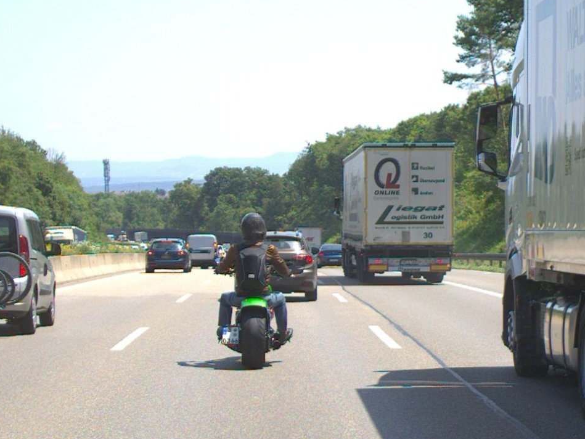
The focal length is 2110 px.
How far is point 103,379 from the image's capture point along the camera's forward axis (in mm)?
20698

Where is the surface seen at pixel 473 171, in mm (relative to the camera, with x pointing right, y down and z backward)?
(5045, -1327, -58769)

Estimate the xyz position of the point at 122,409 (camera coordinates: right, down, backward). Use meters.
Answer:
(-1.40, 1.56, -17.44)

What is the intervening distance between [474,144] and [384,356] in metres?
34.4

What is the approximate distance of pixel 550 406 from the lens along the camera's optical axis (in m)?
17.9

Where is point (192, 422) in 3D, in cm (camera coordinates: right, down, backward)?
(-78, 156, -1639)

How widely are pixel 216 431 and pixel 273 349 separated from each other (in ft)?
19.2

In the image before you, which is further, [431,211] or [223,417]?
[431,211]

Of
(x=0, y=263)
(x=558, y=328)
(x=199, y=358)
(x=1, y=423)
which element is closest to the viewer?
(x=1, y=423)

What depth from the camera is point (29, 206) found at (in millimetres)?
28857

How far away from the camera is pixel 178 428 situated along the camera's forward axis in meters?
15.8

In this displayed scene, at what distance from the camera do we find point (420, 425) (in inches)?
633

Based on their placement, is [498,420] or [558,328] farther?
[558,328]

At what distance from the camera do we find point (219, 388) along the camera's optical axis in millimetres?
19737

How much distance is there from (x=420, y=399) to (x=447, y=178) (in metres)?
40.6

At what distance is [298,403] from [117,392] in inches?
71.5

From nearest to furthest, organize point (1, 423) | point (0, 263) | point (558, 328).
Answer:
1. point (1, 423)
2. point (558, 328)
3. point (0, 263)

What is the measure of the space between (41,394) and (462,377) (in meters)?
4.63

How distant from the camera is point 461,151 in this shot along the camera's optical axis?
59.1 metres

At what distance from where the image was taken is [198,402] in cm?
1829

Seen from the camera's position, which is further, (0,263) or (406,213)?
(406,213)

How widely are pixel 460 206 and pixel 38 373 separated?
38188 millimetres

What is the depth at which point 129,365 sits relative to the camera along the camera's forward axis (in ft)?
74.7
